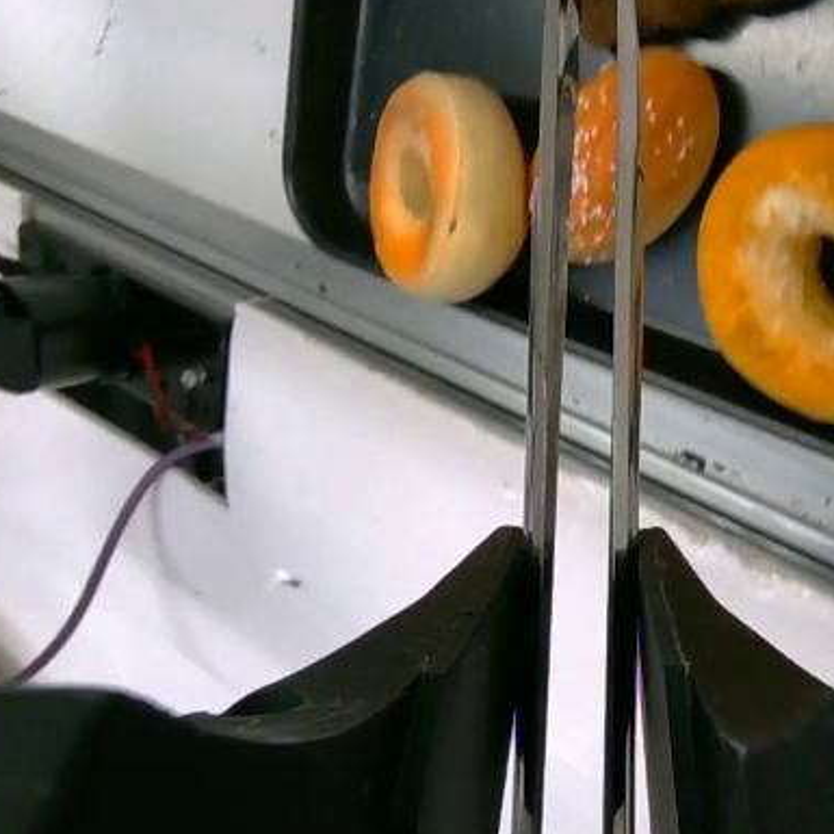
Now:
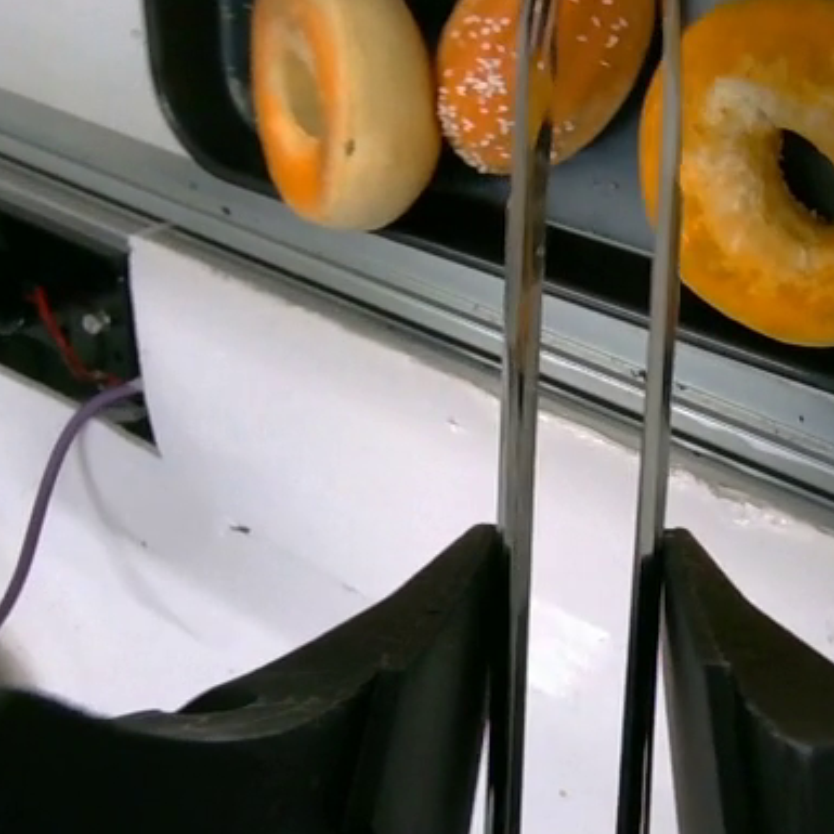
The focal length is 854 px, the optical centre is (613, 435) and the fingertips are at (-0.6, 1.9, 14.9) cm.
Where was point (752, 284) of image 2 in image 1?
[789, 363]
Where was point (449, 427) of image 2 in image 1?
[501, 491]
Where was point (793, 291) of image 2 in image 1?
[825, 371]
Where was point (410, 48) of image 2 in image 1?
[512, 151]
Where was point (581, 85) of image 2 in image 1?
[652, 190]
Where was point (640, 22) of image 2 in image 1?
[706, 143]
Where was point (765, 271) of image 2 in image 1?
[801, 352]
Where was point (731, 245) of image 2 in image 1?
[772, 328]
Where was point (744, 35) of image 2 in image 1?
[792, 153]
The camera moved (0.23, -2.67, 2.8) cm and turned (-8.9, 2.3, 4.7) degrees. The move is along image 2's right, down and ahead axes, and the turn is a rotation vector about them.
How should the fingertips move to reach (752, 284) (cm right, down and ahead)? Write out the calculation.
Same point in image 1: (789, 363)
Lens distortion: small
With the camera's turn undone = (789, 363) rotated by (8.9, -2.3, -4.7) degrees = (746, 214)
Disparity in y = 214 − 284 = -70 px
Pixels from centre = 214 − 435 = -221 px
Depth = (focal length × move down − pixels from centre × move ahead) / disparity = (854 × (-2.67) − (-221) × 2.8) / (-70) = (-2280.18 − (-618.8)) / (-70) = -1661.38 / (-70) = 23.7 cm
Right of the camera = (x − centre x) × depth / focal length = (752 − 613) × 23.7 / 854 = 3.9 cm
Down from the camera = (y − centre y) × depth / focal length = (284 − 435) × 23.7 / 854 = -4.2 cm
From the fingertips = (right, down, depth) − fingertips = (3.9, -4.2, 23.7) − (-0.6, 1.9, 14.9) = (4.5, -6.1, 8.8) cm
Between the fingers? no
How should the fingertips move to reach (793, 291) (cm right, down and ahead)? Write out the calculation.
Same point in image 1: (825, 371)
Lens distortion: small
With the camera's turn undone = (825, 371) rotated by (8.9, -2.3, -4.7) degrees = (782, 220)
Disparity in y = 220 − 291 = -71 px
Pixels from centre = 220 − 435 = -215 px
Depth = (focal length × move down − pixels from centre × move ahead) / disparity = (854 × (-2.67) − (-215) × 2.8) / (-71) = (-2280.18 − (-602)) / (-71) = -1678.18 / (-71) = 23.6 cm
Right of the camera = (x − centre x) × depth / focal length = (793 − 613) × 23.6 / 854 = 5.0 cm
Down from the camera = (y − centre y) × depth / focal length = (291 − 435) × 23.6 / 854 = -4.0 cm
From the fingertips = (right, down, depth) − fingertips = (5.0, -4.0, 23.6) − (-0.6, 1.9, 14.9) = (5.6, -5.9, 8.7) cm
Between the fingers? no
